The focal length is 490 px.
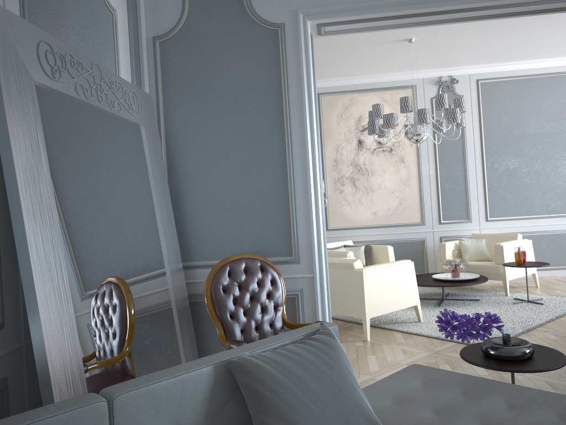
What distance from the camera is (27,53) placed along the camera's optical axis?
67.4 inches

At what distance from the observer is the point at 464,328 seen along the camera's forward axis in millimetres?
1983

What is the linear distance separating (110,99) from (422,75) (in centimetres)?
499

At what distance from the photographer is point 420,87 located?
21.0 ft

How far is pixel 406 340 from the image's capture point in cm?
377

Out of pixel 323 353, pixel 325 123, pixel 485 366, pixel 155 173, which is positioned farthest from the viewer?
pixel 325 123

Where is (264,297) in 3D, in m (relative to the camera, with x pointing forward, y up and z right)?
(2.71, -0.52, -0.10)

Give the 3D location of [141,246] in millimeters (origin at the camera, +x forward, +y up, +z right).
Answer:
(2407, -209, -696)

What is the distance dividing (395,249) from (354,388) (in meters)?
5.19

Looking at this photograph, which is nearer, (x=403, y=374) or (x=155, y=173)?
(x=403, y=374)

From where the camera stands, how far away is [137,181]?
2.51 meters

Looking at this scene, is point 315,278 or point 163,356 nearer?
point 163,356

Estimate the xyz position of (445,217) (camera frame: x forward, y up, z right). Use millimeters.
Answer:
(6376, -180, 2111)

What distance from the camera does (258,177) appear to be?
2957mm

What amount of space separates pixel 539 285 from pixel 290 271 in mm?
4025

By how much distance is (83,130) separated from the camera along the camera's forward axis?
6.70 feet

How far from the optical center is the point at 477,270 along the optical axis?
538 centimetres

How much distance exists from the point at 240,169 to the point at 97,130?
985 mm

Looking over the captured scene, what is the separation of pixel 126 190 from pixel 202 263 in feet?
2.63

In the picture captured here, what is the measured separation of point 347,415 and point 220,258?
1.75 m

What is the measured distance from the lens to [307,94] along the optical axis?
2.94m

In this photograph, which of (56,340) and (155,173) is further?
(155,173)

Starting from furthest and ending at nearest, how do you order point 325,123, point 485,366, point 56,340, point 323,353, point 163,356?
point 325,123 → point 163,356 → point 485,366 → point 56,340 → point 323,353
